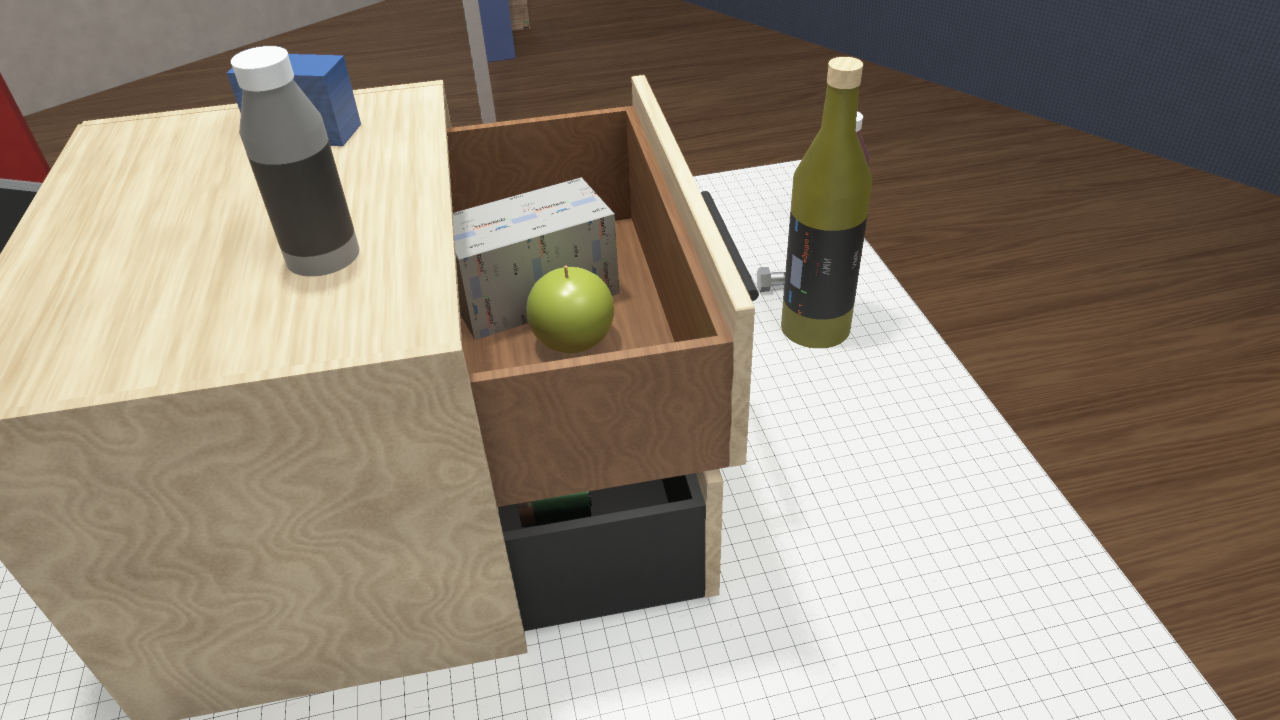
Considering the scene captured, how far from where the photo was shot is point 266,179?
52.9cm

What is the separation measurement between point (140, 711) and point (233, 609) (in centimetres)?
14.0

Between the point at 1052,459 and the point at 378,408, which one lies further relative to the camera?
the point at 1052,459

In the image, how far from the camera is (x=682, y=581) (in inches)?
28.39

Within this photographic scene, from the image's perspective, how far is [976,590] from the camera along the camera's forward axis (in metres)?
0.746

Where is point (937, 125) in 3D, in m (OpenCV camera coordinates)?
(1.041, -0.820, 3.190)

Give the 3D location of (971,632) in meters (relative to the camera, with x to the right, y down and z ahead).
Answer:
(0.261, 0.214, 0.718)

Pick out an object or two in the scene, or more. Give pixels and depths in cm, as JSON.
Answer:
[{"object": "battery", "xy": [555, 509], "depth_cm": 77.9}, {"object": "bottle", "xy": [293, 165], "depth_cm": 52.3}]

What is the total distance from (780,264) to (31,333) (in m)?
0.778

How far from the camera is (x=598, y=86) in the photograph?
3.531 meters

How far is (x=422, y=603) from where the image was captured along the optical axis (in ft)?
2.140

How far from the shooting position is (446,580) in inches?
25.23

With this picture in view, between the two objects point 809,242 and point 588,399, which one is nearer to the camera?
point 588,399

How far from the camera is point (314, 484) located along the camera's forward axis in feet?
1.827

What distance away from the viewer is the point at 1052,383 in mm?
2188

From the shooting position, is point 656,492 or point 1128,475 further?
point 1128,475

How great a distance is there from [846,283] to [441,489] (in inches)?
20.14

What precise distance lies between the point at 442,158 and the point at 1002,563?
561mm
